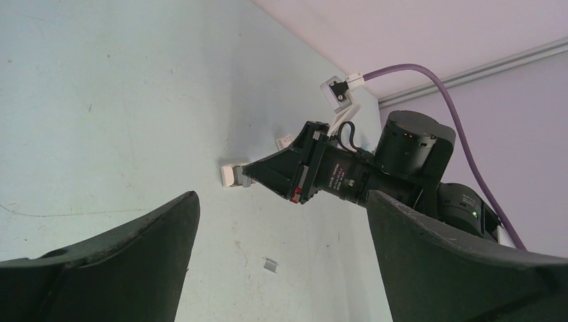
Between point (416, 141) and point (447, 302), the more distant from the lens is point (416, 141).
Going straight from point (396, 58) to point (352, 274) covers 54.8 centimetres.
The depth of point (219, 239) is 39.1 centimetres.
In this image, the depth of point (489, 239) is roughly 28.1 centimetres.
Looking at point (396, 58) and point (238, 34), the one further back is point (396, 58).
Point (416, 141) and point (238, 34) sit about 36.0 centimetres from each other.
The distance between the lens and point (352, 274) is 64.1 centimetres.
